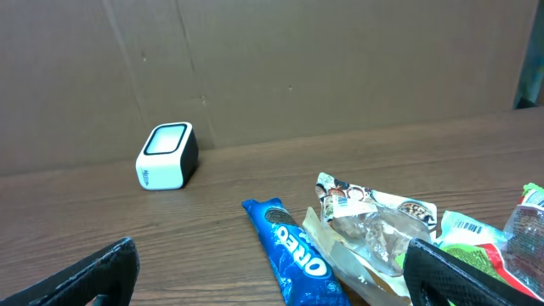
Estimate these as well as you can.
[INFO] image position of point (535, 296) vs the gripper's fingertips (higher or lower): lower
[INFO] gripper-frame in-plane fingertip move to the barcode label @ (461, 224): 0.198 meters to the right, then 0.115 meters down
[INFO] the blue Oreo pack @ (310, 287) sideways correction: 0.037 meters to the right
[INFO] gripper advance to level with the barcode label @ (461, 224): 0.155 meters
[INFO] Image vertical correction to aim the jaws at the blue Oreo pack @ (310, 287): down
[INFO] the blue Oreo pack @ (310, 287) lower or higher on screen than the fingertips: lower
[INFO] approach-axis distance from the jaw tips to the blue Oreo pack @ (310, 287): 0.105 meters
